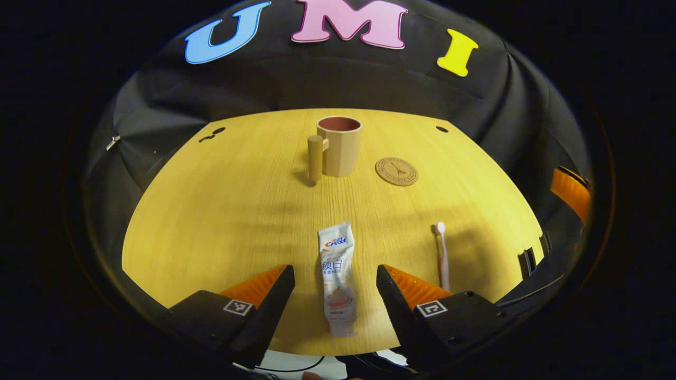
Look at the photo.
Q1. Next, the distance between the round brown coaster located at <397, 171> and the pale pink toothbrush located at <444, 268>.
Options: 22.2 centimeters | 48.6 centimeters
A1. 22.2 centimeters

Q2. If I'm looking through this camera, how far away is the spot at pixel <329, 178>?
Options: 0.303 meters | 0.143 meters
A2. 0.303 meters

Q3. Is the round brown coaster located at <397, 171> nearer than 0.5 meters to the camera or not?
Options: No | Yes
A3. Yes

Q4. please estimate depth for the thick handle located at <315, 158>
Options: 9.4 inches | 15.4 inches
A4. 9.4 inches

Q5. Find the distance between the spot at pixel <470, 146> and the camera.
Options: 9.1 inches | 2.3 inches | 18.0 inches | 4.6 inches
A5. 18.0 inches

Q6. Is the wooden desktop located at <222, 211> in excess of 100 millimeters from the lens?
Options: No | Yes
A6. Yes

